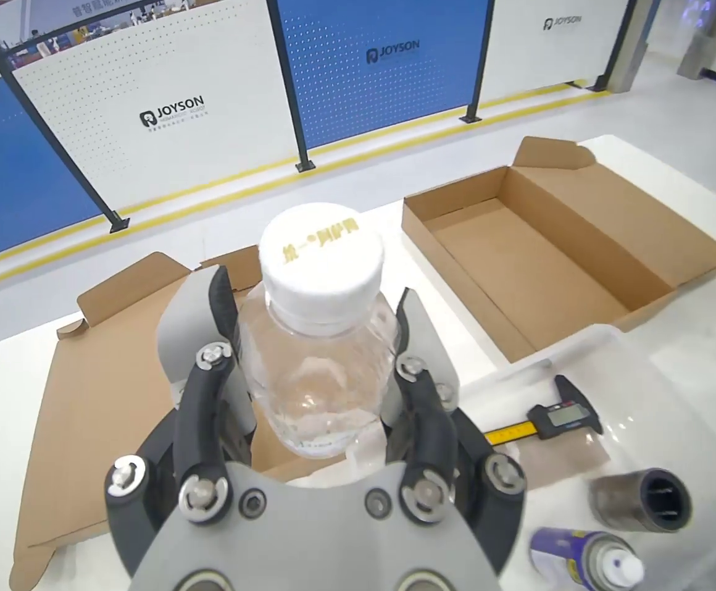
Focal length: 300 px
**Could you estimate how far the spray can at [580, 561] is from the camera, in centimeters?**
Approx. 20.7 cm.

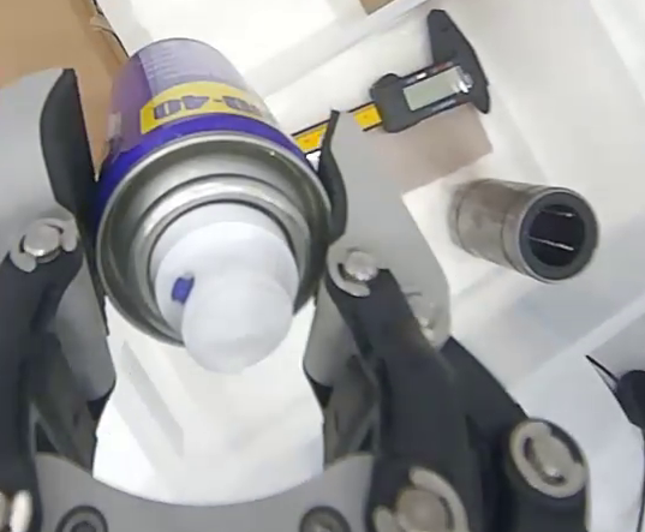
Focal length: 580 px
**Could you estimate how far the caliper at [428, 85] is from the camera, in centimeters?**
Approx. 35.5 cm.

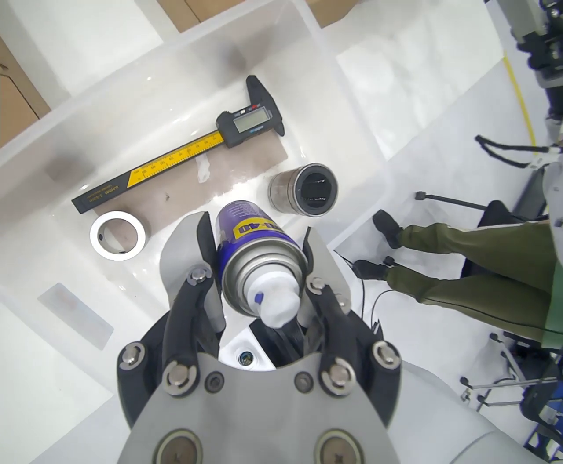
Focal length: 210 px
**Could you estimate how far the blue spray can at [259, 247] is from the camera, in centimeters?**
Approx. 10.5 cm.

